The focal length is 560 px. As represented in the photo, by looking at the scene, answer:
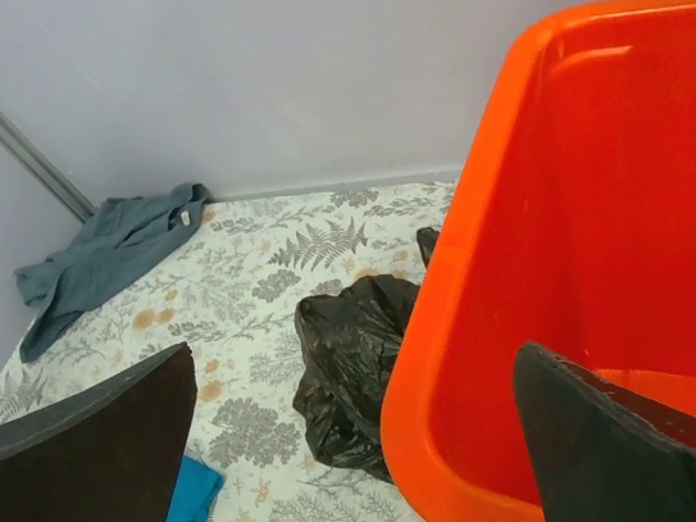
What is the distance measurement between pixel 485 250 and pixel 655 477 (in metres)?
0.175

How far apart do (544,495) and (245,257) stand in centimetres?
76.6

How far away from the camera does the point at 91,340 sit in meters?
0.856

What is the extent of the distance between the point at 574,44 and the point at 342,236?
52.5 cm

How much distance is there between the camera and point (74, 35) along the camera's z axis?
783 millimetres

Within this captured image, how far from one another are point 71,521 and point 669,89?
1.147 ft

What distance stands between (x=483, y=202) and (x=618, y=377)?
33.1 cm

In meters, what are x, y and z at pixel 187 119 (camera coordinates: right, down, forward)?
(-0.247, -0.216, 0.867)

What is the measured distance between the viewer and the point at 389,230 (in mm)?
795

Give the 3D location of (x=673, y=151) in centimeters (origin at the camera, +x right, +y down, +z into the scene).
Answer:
(19.9, -6.6, 33.6)

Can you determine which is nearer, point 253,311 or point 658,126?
point 658,126

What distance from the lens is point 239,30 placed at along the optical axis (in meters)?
0.728

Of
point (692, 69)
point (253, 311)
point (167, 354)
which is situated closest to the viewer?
point (167, 354)

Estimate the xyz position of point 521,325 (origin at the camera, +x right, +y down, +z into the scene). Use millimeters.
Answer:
(95, 35, 301)

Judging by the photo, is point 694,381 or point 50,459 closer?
point 50,459

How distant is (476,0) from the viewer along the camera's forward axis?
638mm

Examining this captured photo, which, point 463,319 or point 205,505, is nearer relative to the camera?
point 463,319

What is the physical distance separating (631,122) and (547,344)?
5.71 inches

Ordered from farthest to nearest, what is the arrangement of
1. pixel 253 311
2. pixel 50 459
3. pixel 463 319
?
pixel 253 311, pixel 463 319, pixel 50 459

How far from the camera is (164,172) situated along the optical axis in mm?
977

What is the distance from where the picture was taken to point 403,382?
207 mm

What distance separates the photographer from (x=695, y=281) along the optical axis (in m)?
0.396

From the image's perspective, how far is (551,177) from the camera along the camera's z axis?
34.5 cm
